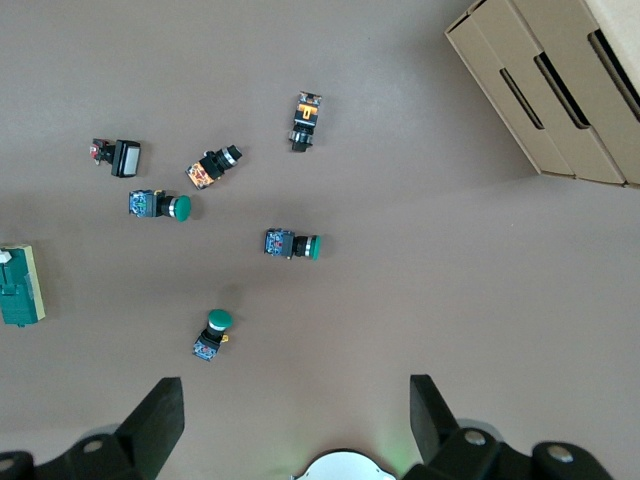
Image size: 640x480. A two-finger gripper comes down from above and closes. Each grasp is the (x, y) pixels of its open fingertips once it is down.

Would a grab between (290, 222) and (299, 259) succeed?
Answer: Yes

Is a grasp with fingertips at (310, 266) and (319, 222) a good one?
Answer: Yes

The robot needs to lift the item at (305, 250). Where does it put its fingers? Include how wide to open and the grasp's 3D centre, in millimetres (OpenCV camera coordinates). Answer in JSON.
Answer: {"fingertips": [[291, 259], [295, 223]], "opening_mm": 56, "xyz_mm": [-43, 1, 577]}

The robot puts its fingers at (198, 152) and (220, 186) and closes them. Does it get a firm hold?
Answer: Yes

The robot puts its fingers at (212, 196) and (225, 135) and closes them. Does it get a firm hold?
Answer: Yes

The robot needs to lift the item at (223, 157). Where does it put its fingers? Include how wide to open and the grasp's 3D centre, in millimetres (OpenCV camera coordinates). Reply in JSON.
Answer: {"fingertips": [[202, 147], [229, 179]], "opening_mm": 58, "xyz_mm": [-151, -110, 549]}

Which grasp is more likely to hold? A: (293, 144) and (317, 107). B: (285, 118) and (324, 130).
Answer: B

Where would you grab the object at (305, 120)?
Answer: [[288, 120], [322, 128]]

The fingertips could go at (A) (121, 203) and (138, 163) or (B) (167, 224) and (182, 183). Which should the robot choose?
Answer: B

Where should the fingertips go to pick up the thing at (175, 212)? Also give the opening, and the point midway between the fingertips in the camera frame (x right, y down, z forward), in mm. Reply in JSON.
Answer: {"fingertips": [[162, 221], [163, 183]], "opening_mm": 55, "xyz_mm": [-233, -57, 563]}

